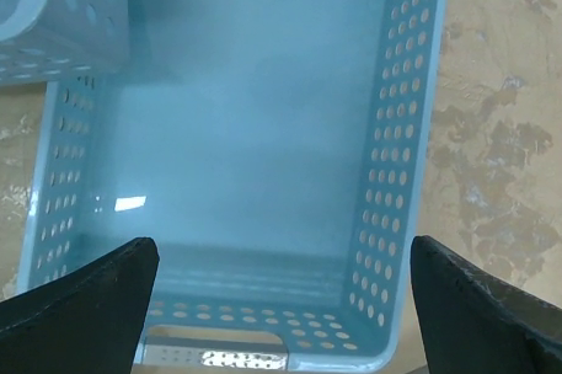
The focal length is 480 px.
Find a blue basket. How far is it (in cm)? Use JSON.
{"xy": [257, 143], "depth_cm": 34.6}
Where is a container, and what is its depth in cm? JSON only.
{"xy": [0, 1], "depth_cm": 30.3}
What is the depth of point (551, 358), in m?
0.065
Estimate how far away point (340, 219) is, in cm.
36.3
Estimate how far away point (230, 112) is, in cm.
34.1
